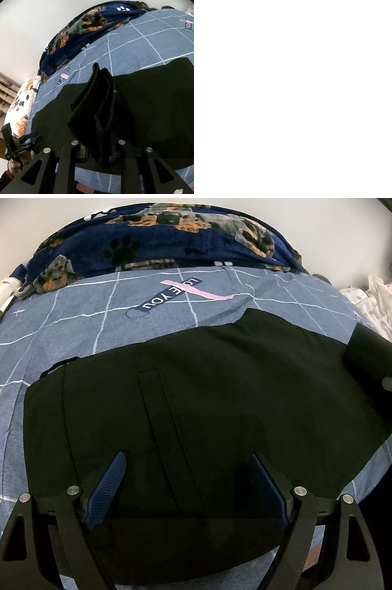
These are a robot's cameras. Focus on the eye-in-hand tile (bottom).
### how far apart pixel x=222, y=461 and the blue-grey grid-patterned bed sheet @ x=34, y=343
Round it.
28 centimeters

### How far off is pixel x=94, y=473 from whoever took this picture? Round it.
8 centimeters

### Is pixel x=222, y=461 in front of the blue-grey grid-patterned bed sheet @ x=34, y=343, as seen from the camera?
yes

